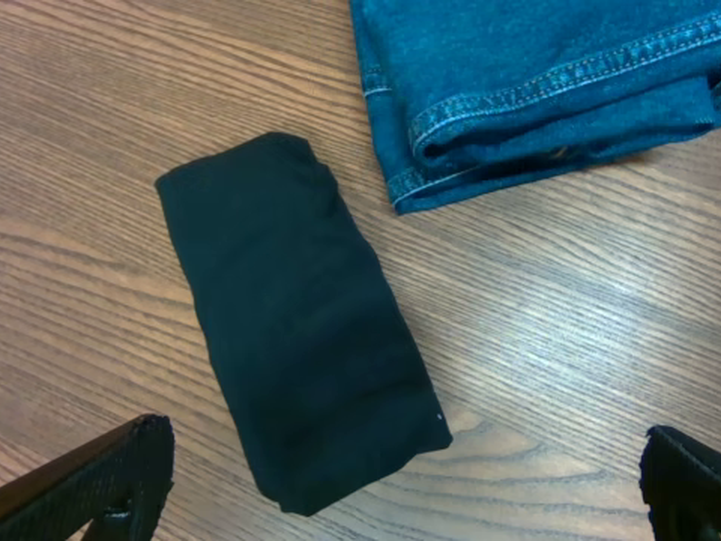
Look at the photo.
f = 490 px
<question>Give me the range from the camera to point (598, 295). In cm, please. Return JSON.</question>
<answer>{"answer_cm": 25.1}</answer>
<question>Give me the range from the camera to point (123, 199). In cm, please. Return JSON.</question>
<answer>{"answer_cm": 31.6}</answer>
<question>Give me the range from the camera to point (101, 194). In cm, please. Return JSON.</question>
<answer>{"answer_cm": 32.0}</answer>
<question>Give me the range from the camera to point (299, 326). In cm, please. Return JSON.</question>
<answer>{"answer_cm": 24.8}</answer>
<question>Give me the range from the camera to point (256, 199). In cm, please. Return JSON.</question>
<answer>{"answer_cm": 26.2}</answer>
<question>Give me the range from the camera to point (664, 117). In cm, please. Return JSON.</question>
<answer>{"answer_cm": 21.1}</answer>
